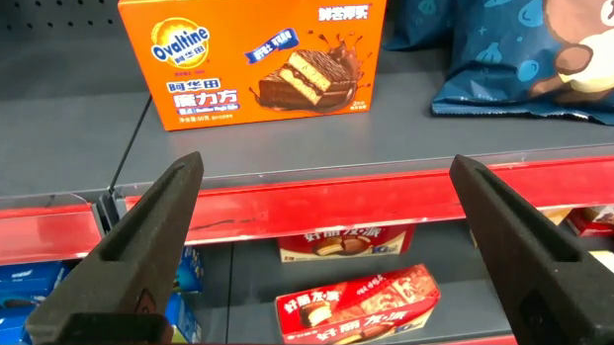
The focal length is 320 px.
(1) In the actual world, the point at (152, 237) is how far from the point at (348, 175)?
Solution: 20.6 cm.
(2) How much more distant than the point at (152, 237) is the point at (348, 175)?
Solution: 19.2 cm.
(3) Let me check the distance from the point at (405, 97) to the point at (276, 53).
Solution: 14.9 cm.
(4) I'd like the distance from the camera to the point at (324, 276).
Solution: 70.3 cm.
